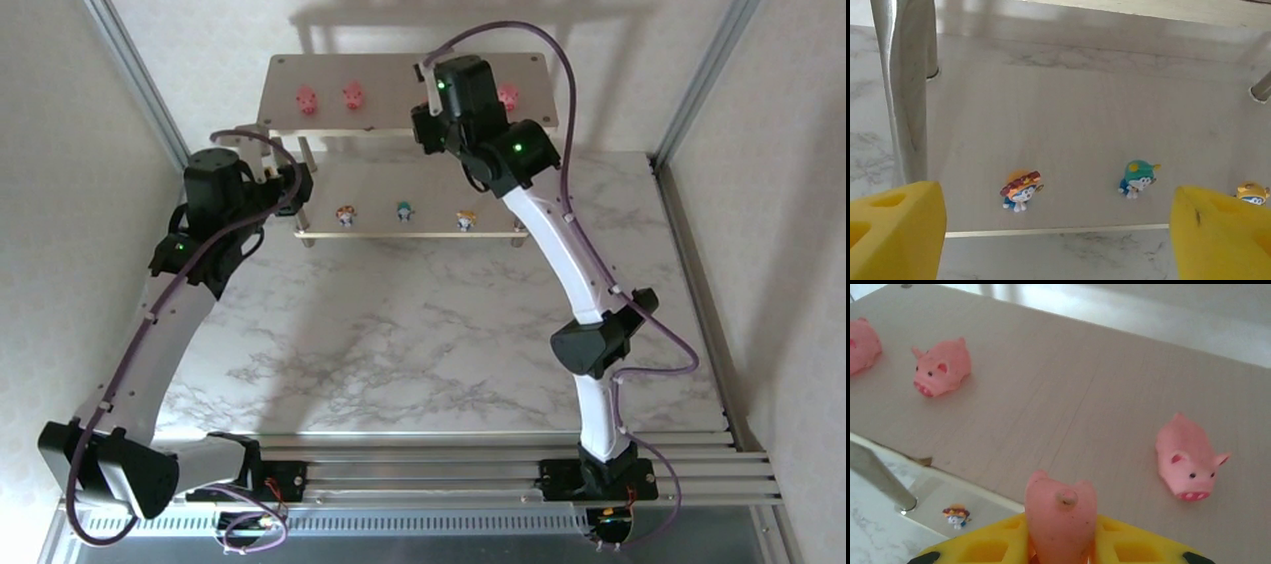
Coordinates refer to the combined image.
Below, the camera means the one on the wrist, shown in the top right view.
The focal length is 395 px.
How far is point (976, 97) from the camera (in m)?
0.436
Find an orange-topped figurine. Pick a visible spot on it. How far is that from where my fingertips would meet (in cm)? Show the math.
Where the fingertips would meet: at (1059, 205), depth ~ 9.5 cm
Orange-topped figurine: at (1253, 192), depth ~ 41.0 cm
Forward = object depth - fingertip depth = 41.0 - 9.5 = 31.5 cm
Right of the fingertips ~ 20.7 cm
Down from the fingertips ~ 8.5 cm
Total distance = sqrt(forward**2 + right**2 + down**2) = sqrt(31.5**2 + 20.7**2 + 8.5**2) = 38.6 cm
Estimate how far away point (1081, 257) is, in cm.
42.6
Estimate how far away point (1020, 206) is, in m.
0.370
